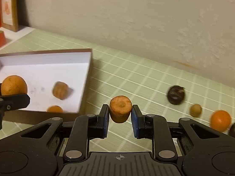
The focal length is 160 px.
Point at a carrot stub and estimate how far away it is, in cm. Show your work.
Pixel: (120, 111)
Edges: (120, 95), (120, 123)
Apparent span = 123 - 95 = 28 px
True span ≈ 2.5 cm
Depth = focal length * true span / apparent span = 160 * 2.5 / 28 = 14.3 cm
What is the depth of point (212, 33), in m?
0.33
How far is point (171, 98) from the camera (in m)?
0.30
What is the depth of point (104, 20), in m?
0.48
